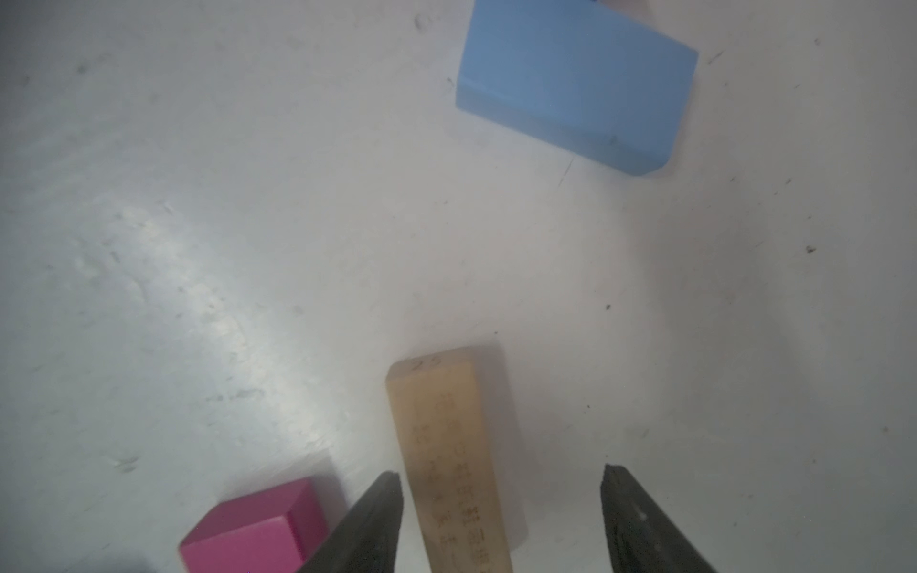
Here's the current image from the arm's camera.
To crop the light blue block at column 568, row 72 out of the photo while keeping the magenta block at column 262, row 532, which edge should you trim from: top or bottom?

Top

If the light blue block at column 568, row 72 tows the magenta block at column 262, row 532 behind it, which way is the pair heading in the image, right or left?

Right

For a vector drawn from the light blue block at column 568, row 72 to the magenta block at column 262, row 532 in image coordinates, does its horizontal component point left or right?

Left

